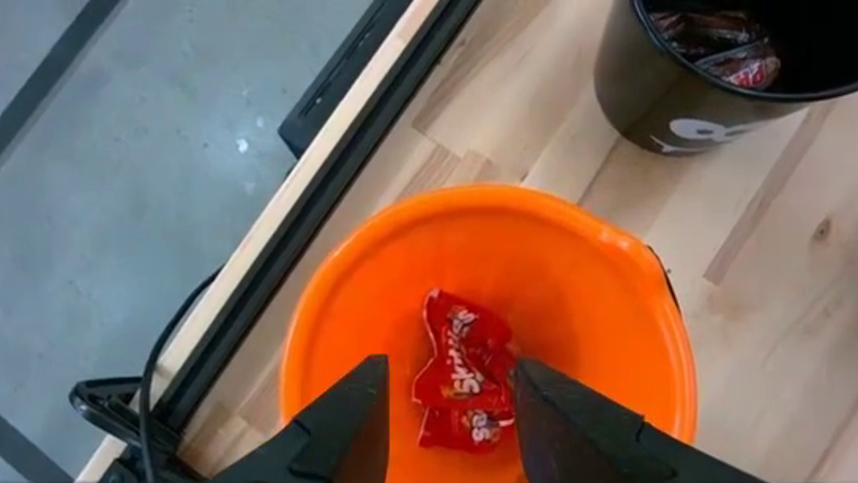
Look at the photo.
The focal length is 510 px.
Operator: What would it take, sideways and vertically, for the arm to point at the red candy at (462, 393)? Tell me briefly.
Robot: Just 0.022 m right and 0.104 m down.
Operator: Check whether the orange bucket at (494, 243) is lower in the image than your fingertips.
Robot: Nope.
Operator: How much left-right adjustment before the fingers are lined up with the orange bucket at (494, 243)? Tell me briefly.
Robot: From here, 0.031 m right.
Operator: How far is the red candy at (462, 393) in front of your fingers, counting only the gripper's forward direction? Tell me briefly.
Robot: About 0.164 m.
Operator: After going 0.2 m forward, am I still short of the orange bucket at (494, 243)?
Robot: Nope
